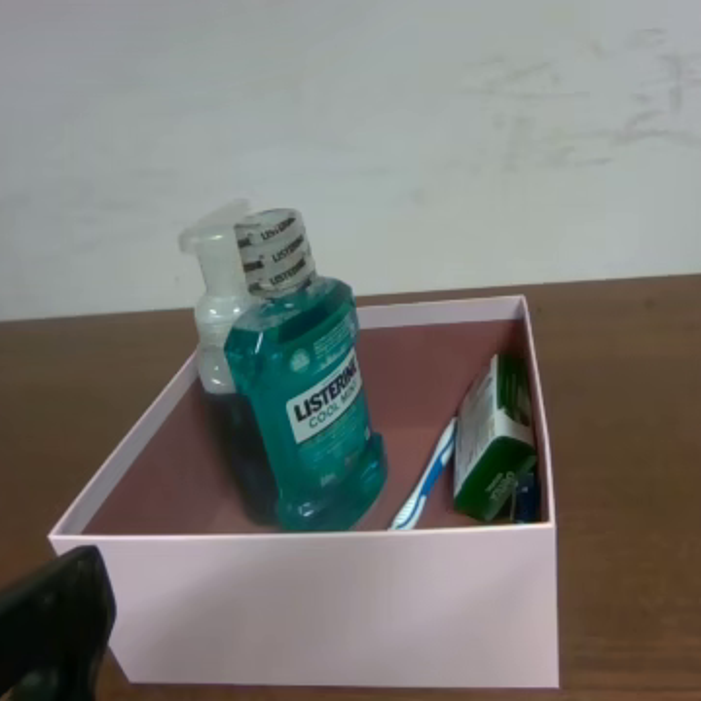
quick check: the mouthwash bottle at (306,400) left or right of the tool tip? left
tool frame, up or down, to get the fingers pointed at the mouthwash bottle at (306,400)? down
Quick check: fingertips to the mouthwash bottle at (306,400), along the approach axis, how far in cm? 19.4
